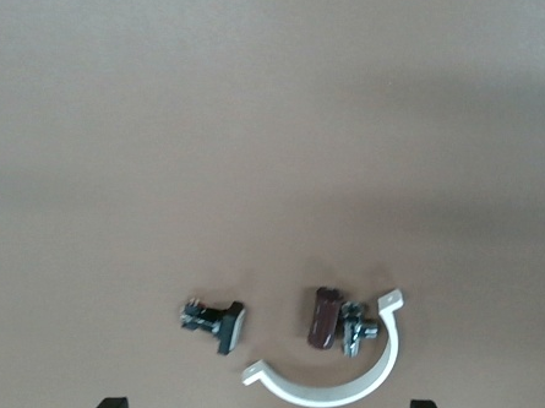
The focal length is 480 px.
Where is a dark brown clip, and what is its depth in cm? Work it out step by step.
Location: (323, 316)
Edge pixels: (319, 349), (331, 288)
Size in the image = sqrt((331 - 319)^2 + (349 - 288)^2) = 62 px
Real size: about 6.7 cm
Distance = focal length * real size / size in the image = 480 * 6.7 / 62 = 51.9 cm
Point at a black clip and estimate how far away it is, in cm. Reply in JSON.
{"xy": [217, 319], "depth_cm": 50.6}
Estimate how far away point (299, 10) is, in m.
0.40
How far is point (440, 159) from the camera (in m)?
0.45
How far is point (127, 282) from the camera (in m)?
0.51
